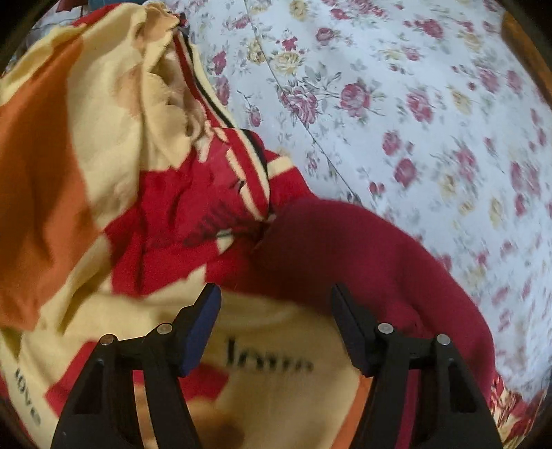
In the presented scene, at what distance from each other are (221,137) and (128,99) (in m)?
0.089

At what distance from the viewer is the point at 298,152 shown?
0.550 ft

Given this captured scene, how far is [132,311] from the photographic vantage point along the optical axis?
101mm

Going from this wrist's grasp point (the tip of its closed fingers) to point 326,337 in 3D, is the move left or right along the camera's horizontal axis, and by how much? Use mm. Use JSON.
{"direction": "right", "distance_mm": 34}

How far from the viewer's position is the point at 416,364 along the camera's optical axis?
0.057m

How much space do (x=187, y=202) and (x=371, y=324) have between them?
13.8cm

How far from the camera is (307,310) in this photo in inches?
5.41

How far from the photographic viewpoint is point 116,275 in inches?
4.30

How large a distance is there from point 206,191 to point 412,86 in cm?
19.3

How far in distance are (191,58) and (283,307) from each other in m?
0.250

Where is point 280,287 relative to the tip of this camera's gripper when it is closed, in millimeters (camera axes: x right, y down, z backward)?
(3, 4, -14)

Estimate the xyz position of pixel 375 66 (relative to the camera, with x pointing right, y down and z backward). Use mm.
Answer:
(82, -136, -121)

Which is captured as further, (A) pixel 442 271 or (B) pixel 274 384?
(A) pixel 442 271

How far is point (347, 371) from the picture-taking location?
0.119 metres

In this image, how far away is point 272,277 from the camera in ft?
0.478

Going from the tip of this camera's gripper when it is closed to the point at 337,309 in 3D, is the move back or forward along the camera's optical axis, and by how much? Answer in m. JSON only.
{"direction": "back", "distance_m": 0.034}

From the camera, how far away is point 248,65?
147mm

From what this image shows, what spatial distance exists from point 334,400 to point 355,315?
0.079 metres

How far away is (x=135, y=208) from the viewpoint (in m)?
0.129

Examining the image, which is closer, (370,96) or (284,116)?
(370,96)

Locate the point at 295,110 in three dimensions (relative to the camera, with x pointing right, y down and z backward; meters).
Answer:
(0.016, -0.099, -0.153)

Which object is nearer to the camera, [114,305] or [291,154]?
[114,305]

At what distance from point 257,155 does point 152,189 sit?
0.290 ft

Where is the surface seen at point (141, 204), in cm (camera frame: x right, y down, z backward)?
(-9.8, -1.9, -13.2)

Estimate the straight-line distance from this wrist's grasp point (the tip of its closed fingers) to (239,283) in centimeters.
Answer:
2.6
